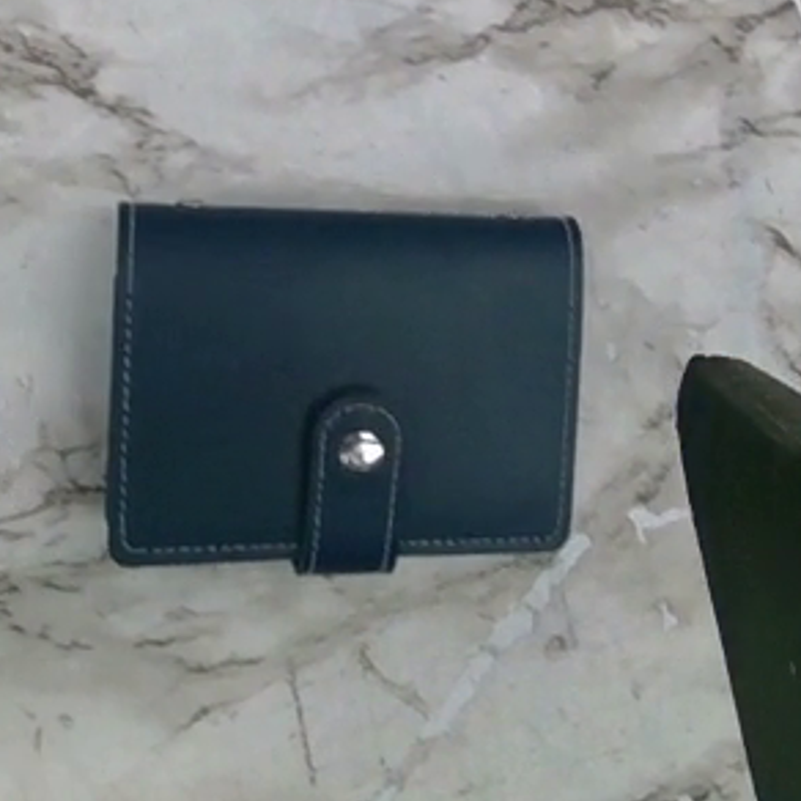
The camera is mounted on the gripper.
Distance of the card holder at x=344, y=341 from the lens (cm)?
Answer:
Roughly 26 cm from the viewpoint.
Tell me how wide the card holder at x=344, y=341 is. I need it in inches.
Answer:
About 4 in.
